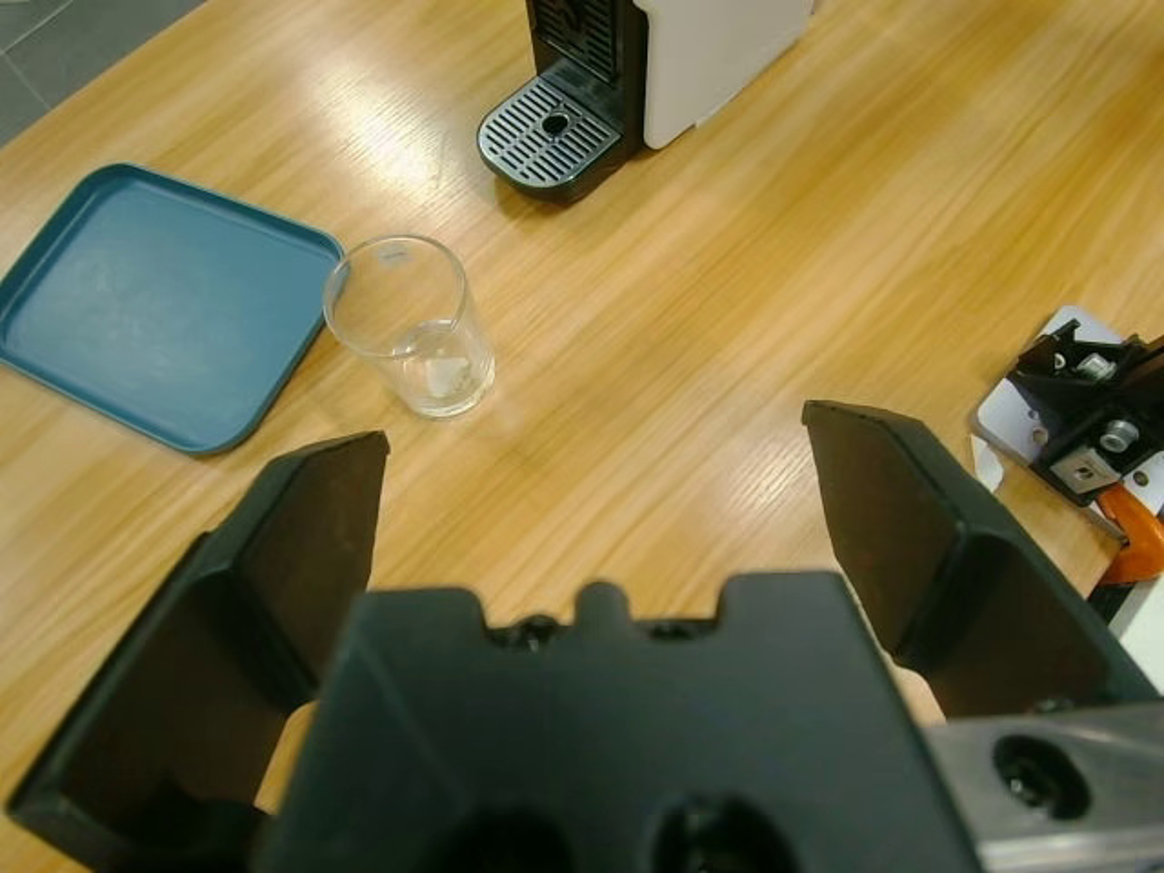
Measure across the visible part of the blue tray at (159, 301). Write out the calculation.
Real span ~ 17.2 cm
Opposite edges: (107, 413), (213, 193)
Span in the image = sqrt((213 - 107)**2 + (413 - 193)**2) = 244 px
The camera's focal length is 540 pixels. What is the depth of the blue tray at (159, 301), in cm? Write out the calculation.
Distance from the camera = focal length * real span / span in the image = 540 * 17.2 / 244 = 38.1 cm
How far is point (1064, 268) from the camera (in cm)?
35.3
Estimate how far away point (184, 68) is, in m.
0.435
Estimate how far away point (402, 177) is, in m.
0.392
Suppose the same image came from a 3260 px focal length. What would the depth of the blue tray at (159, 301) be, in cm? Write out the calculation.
Distance from the camera = focal length * real span / span in the image = 3260 * 17.2 / 244 = 229.8 cm
